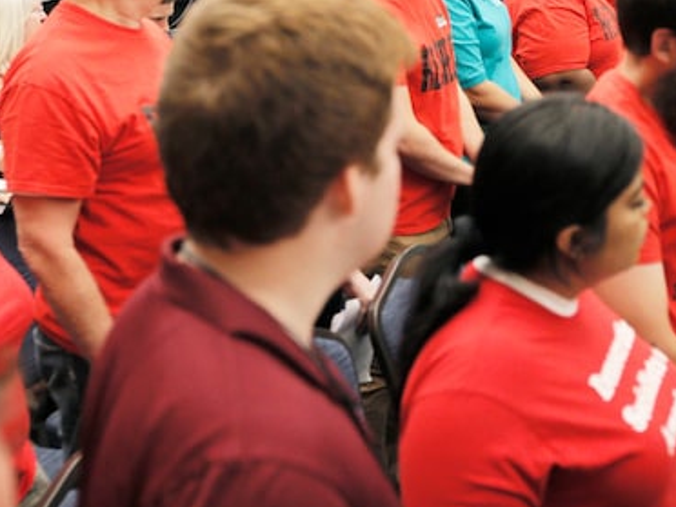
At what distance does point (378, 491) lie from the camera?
1005 millimetres

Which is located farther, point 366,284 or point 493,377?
point 366,284

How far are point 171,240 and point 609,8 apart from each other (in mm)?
3309

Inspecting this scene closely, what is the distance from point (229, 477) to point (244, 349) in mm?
102

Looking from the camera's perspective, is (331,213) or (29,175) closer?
(331,213)

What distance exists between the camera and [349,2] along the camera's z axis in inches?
43.1

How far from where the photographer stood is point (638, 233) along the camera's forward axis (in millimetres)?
1580

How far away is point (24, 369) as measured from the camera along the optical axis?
2.65 meters

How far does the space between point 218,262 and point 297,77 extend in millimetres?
155

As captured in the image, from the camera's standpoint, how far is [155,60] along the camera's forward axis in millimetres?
2298

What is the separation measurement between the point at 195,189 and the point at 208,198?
0.04ft

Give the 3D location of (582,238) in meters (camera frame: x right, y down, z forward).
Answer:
(0.26, -0.02, 1.51)

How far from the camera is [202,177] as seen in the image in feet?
3.39

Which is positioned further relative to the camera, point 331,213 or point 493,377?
point 493,377

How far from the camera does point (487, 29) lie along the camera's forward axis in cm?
356

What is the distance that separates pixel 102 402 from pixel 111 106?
1163mm

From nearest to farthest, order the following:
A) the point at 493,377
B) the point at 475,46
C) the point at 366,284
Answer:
the point at 493,377, the point at 366,284, the point at 475,46

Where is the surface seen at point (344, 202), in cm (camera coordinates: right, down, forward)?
(0, -4, 106)

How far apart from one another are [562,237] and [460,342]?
16cm

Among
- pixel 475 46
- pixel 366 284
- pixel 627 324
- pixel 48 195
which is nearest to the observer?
pixel 627 324

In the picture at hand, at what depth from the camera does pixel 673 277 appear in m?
2.09

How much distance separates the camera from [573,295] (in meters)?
1.53

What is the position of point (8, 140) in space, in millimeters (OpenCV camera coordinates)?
(-525, -179, 2208)
